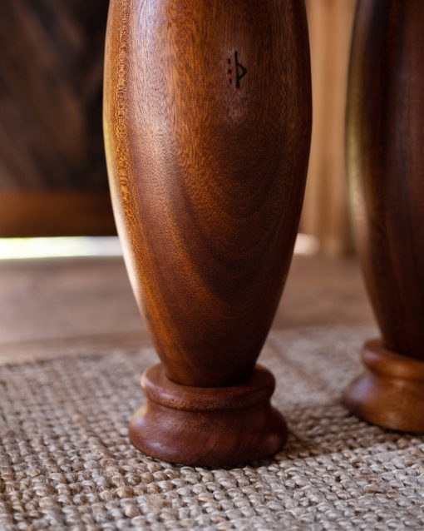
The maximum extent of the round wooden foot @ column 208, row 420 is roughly 11.2 centimeters.
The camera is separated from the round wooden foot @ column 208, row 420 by 78.4 centimeters.
